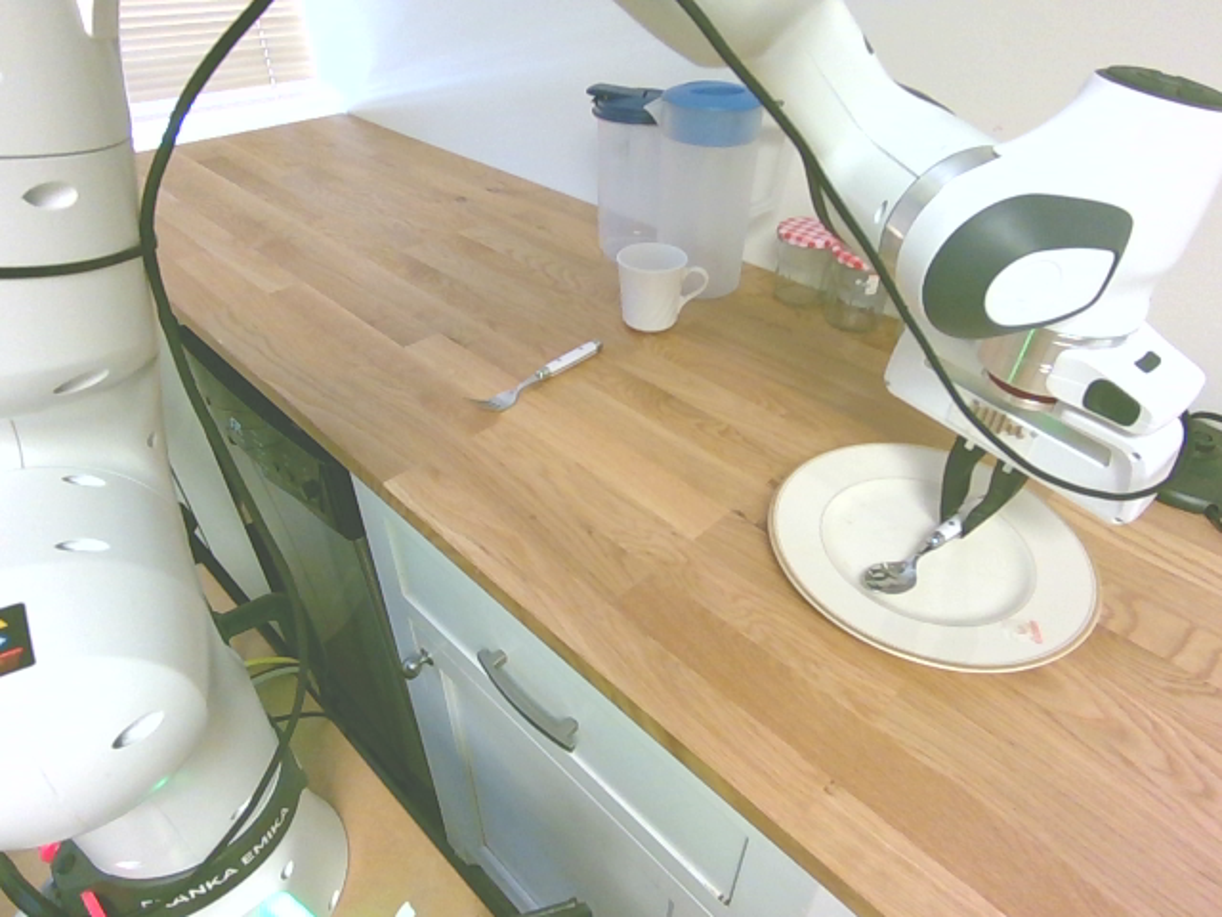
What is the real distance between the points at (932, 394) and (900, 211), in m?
0.199
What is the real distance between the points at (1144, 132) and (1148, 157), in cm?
1.2
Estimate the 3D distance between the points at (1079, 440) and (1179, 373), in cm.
6.6
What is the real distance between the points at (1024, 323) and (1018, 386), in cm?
9.4
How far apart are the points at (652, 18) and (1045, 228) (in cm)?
21.8
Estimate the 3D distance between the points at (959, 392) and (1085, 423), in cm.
9.3
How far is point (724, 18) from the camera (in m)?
0.274
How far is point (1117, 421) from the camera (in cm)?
44.8
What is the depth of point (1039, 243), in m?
0.367
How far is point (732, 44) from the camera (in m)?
0.288
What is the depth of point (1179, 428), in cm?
46.0
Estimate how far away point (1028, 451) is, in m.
0.522
